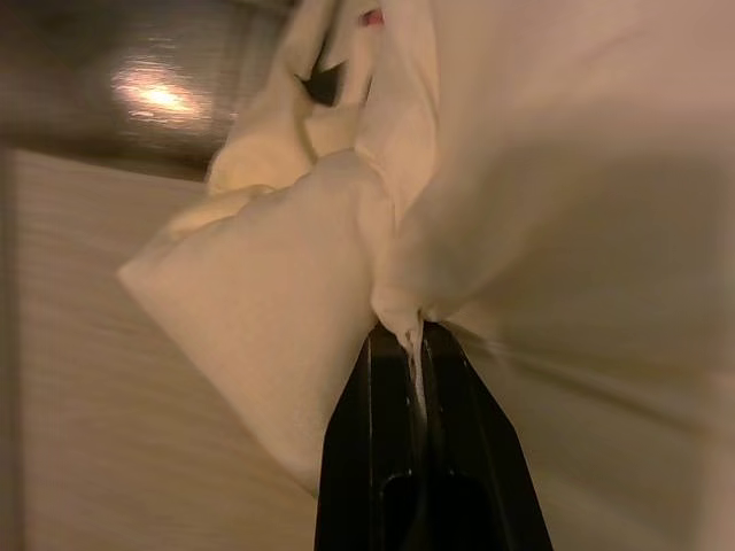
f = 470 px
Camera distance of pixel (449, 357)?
approx. 8.1 cm
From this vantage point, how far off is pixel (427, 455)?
approx. 7.2 cm
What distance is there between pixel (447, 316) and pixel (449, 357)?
approx. 1.5 cm
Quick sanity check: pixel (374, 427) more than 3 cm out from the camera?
yes
